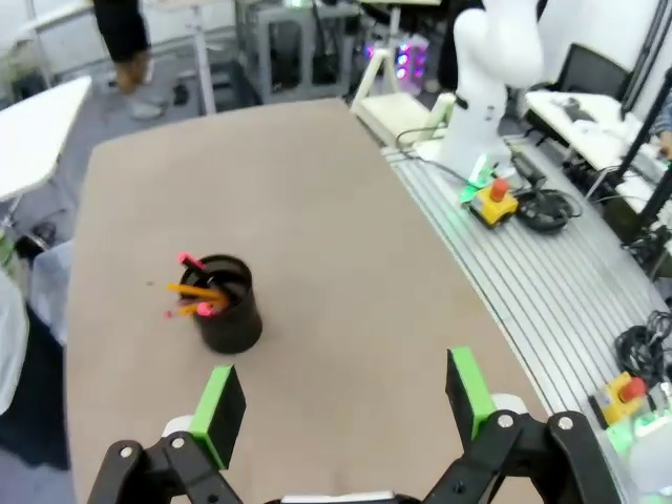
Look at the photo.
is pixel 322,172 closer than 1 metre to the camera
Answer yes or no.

yes

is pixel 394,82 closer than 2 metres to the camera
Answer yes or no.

yes

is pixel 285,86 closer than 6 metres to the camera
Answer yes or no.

yes

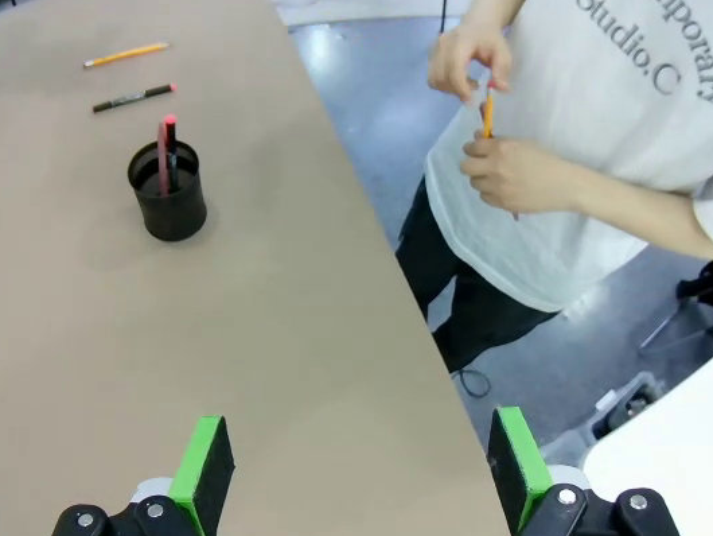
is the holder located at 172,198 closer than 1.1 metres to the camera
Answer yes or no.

yes

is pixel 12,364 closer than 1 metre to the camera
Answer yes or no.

yes

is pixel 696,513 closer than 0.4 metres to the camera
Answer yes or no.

no

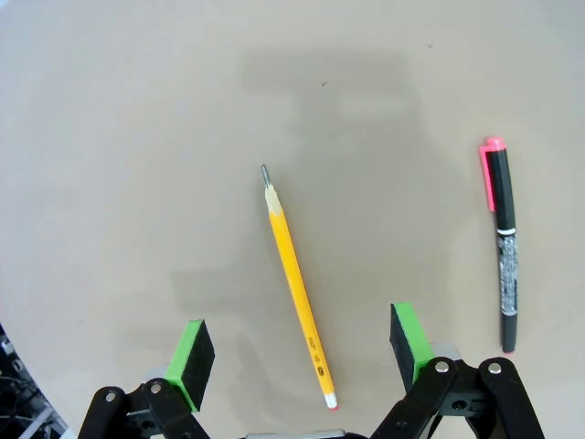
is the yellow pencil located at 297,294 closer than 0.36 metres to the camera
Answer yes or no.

yes

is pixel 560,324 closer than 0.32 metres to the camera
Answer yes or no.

yes

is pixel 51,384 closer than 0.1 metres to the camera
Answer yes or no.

no

